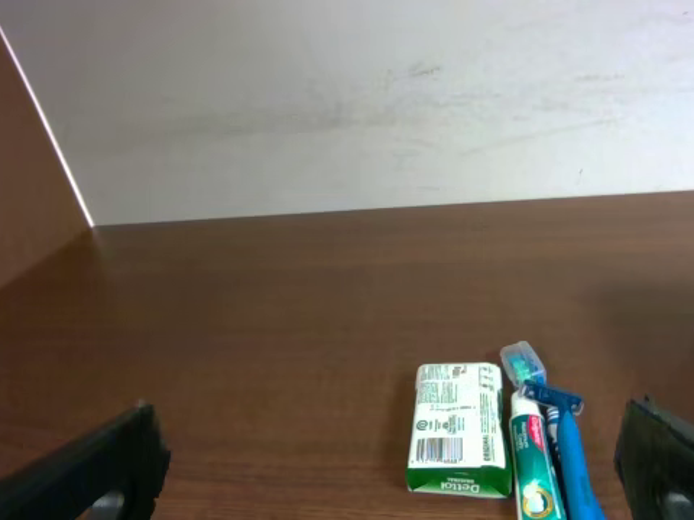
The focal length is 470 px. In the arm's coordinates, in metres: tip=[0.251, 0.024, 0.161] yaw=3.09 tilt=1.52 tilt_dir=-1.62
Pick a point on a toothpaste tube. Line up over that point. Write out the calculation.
Toothpaste tube: at (542, 486)
Where the gripper would land: below the picture
Offset right in the picture ≈ 0.062 m
Offset up in the picture ≈ 0.090 m
Picture right, in the arm's axes = (cos(yaw), sin(yaw)) = (cos(3.09), sin(3.09)) = (-0.999, 0.052)
Picture up, in the arm's axes = (-sin(yaw), cos(yaw)) = (-0.052, -0.999)
Move = offset right · picture right + offset up · picture up = 0.062 · (-0.999, 0.052) + 0.090 · (-0.052, -0.999) = (-0.067, -0.087) m
Target = tip + move = (0.251, 0.024) + (-0.067, -0.087) = (0.184, -0.063) m
Length of the move = √((-0.067)² + (-0.087)²) = 0.110 m
Lined up before moving (within 0.02 m)? 0.110 ≥ 0.02, so no
